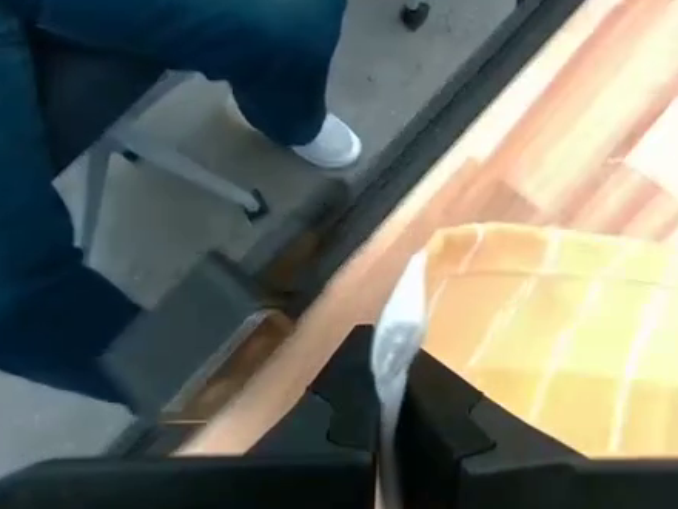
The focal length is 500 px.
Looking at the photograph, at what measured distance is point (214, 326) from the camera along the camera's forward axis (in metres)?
0.138

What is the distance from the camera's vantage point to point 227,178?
3.457 feet

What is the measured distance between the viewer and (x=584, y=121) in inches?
7.70

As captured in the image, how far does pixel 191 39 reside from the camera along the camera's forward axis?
0.521m

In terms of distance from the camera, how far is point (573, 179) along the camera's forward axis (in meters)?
0.190

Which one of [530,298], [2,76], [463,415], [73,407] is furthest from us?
[73,407]

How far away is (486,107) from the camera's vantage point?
200 millimetres

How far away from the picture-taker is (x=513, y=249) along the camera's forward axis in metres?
0.180

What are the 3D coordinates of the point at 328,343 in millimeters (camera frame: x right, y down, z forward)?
(-4, 32, 181)

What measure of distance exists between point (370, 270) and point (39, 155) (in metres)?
0.518

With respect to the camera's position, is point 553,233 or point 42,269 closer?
point 553,233

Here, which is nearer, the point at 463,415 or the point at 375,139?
the point at 463,415

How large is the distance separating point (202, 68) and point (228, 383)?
489mm

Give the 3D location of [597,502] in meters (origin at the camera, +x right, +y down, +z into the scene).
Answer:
(0.018, 0.018, 0.035)

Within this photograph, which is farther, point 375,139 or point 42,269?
point 375,139

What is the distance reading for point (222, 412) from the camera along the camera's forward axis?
0.177 meters

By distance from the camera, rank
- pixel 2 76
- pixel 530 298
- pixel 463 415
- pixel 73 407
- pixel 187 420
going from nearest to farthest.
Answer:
pixel 463 415
pixel 187 420
pixel 530 298
pixel 2 76
pixel 73 407

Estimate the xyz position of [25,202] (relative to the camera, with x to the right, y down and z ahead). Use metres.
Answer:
(-0.337, -0.055, 0.526)

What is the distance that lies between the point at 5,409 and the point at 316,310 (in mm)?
1107

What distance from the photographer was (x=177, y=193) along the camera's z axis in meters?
1.055

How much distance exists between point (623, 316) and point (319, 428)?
0.149 m

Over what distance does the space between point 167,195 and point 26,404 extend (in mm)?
519

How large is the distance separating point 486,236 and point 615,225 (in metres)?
0.049
